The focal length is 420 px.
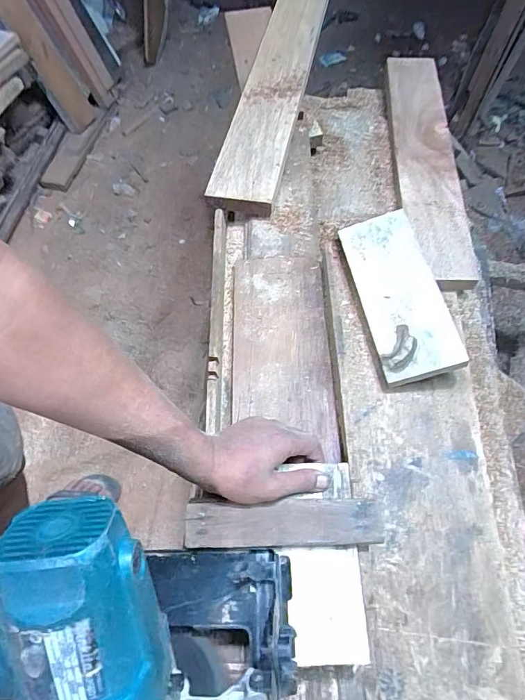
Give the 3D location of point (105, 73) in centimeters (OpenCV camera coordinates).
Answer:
(-67.7, -118.8, 181.8)

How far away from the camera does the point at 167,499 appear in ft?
3.68

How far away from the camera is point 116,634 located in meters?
0.26

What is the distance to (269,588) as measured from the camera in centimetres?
39.9

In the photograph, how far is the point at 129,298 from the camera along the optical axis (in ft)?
4.67

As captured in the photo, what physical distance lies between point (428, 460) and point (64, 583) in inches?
17.80

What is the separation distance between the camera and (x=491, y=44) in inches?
52.44

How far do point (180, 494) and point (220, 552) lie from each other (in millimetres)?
757

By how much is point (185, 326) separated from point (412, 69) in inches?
36.13

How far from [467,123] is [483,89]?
179mm

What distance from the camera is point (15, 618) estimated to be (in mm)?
239

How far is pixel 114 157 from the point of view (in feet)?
5.75

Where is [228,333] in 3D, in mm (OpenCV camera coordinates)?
(-49, -23, 601)

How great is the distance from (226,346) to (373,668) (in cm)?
39.3

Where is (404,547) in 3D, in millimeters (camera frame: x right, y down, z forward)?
(168, 234, 500)

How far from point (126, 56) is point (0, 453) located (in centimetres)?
234.2

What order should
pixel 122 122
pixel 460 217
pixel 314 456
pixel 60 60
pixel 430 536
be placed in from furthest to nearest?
pixel 122 122
pixel 60 60
pixel 460 217
pixel 430 536
pixel 314 456

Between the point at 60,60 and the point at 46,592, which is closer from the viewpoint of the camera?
the point at 46,592

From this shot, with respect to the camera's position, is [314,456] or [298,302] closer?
[314,456]

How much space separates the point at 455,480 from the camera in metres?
0.54

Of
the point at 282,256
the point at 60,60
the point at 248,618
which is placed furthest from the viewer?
the point at 60,60

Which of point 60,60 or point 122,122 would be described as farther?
point 122,122

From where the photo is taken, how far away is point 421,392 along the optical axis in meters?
0.60
